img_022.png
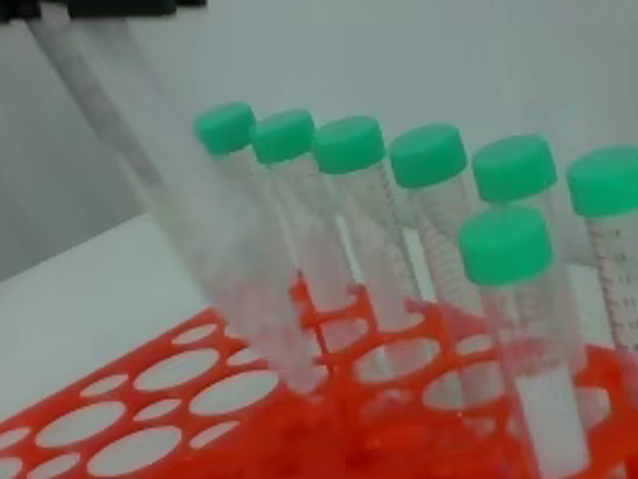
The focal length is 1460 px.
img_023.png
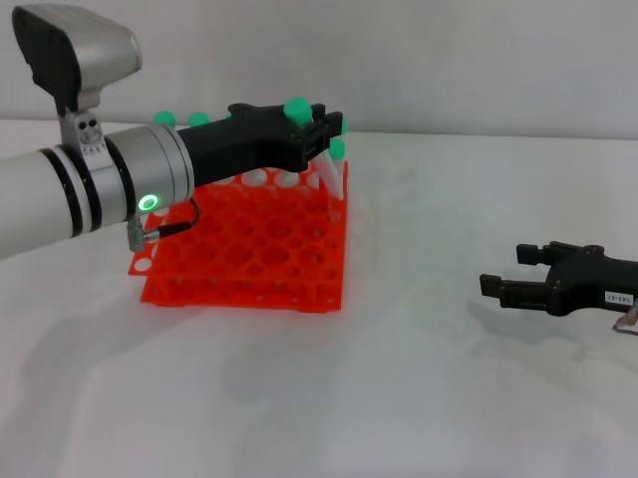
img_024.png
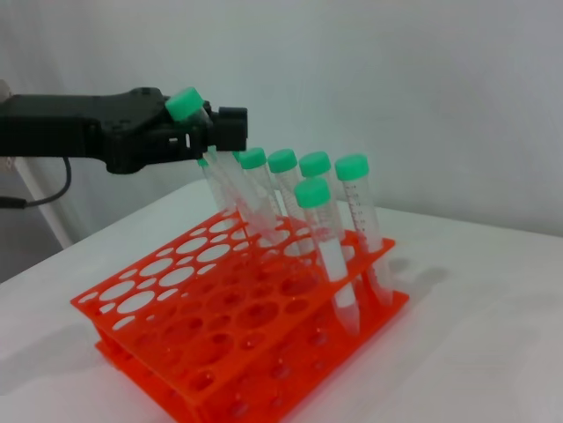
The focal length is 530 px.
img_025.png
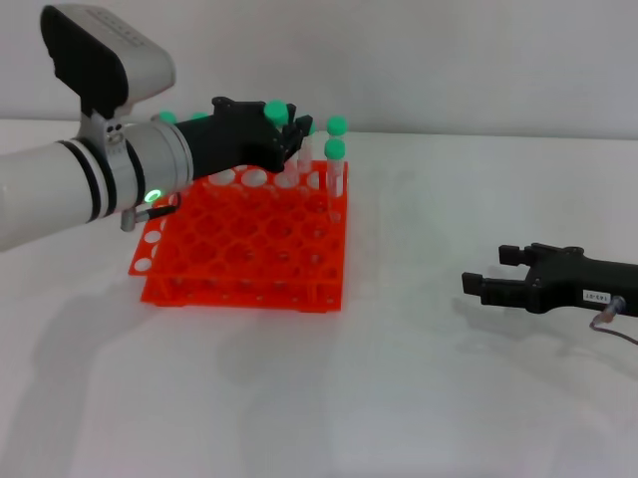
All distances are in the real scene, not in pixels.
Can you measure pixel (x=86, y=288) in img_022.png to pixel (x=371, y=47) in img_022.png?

0.194 metres

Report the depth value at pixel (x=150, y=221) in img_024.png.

0.710 metres

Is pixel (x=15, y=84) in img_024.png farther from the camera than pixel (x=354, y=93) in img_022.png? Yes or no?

yes

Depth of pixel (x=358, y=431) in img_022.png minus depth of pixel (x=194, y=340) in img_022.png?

-0.096 metres

